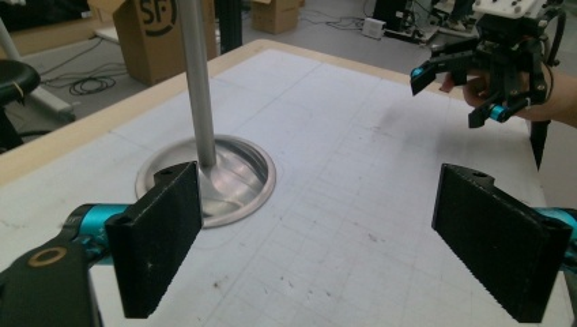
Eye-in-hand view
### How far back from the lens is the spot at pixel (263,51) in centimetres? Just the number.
63.3

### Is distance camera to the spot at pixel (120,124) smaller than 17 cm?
Nope

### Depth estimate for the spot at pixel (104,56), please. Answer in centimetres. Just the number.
210.4

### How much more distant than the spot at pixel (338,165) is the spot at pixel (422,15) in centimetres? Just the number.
271.5

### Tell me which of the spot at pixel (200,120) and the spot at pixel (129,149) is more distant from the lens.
spot at pixel (129,149)

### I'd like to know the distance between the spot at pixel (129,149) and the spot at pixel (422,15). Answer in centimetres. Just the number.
350.5

